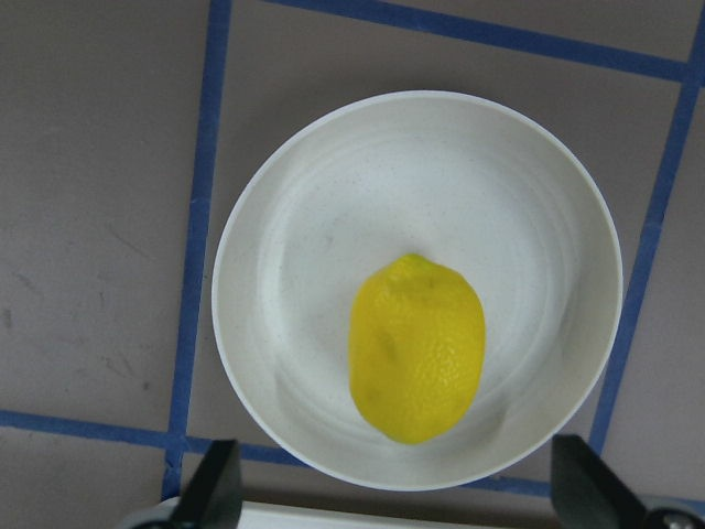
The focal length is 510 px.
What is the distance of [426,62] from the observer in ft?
0.81

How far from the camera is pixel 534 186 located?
0.25 meters

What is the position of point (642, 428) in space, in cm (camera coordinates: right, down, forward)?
(16.5, 9.4, 29.3)

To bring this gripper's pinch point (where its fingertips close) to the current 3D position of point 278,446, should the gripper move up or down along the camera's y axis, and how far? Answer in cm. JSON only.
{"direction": "down", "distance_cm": 4.5}

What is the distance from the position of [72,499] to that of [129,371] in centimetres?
8.8

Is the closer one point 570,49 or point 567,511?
point 567,511

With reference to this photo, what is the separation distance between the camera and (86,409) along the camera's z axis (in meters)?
0.28

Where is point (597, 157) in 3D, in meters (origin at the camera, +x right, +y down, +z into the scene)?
(0.123, -0.054, 0.259)

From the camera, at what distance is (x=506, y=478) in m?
0.30

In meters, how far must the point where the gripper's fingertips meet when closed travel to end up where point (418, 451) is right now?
0.13

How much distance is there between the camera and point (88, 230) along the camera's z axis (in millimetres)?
259

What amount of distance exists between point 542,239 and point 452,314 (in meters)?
0.08

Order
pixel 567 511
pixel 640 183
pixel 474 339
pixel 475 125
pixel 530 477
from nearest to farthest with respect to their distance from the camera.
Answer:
pixel 567 511, pixel 474 339, pixel 475 125, pixel 640 183, pixel 530 477

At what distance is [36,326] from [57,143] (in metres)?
0.10

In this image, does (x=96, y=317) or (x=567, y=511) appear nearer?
(x=567, y=511)

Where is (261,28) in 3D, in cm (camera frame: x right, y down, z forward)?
(-4.4, -11.1, 24.1)

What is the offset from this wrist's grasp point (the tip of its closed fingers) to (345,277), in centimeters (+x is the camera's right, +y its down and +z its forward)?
(-1.7, -5.1, 10.4)

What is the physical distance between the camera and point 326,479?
29.4cm

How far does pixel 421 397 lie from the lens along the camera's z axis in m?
0.21

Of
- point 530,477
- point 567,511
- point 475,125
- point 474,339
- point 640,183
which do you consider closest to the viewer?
point 567,511

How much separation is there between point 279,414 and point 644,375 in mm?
203

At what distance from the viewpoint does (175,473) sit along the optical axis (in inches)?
11.40

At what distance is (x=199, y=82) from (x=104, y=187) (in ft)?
0.23

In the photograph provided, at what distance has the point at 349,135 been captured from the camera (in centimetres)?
24.0

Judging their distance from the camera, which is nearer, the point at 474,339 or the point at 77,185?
the point at 474,339

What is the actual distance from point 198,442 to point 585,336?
21.6 cm

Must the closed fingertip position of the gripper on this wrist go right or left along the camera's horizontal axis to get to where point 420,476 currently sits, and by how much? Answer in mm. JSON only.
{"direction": "right", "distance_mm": 23}
